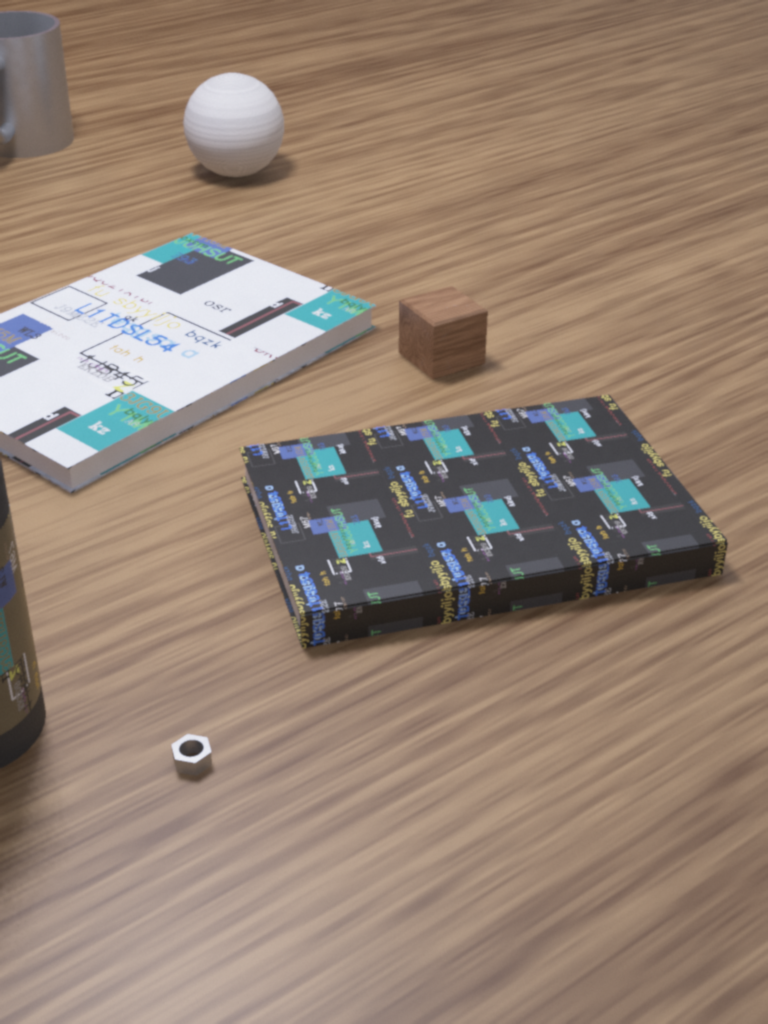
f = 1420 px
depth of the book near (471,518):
60.3 cm
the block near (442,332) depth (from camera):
72.0 cm
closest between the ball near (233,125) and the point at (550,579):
the point at (550,579)
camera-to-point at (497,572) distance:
57.2 cm
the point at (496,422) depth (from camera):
66.7 cm
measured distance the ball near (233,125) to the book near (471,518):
42.2 cm
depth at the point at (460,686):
54.2 cm
